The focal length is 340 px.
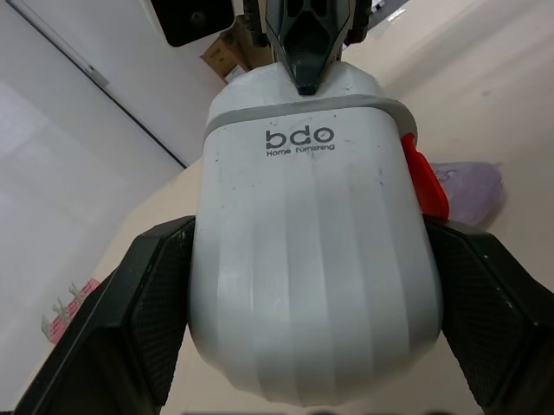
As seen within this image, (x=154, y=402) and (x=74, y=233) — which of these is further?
(x=74, y=233)

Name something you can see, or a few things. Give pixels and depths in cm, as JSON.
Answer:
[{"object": "red latch", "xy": [423, 177], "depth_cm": 9.6}]

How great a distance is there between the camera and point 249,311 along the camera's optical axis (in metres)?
0.070

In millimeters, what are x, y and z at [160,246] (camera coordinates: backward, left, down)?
(-76, 27, 8)

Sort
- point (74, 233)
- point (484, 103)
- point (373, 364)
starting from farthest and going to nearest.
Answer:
point (74, 233)
point (484, 103)
point (373, 364)

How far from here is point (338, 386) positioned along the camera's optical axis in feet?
0.224

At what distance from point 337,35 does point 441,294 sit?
3.14 inches

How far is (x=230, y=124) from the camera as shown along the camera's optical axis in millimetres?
101

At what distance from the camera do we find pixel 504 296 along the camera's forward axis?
0.060 metres

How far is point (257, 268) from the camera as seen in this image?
0.074 metres

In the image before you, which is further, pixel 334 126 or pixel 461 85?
pixel 461 85

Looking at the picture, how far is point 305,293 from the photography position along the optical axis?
0.070 metres

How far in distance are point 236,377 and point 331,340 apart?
22 mm

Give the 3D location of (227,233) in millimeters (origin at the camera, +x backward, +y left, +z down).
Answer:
(-81, 12, 6)

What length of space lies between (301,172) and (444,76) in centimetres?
27.2

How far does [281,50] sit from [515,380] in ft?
0.334

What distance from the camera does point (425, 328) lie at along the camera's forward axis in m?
0.070

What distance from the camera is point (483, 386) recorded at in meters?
0.067
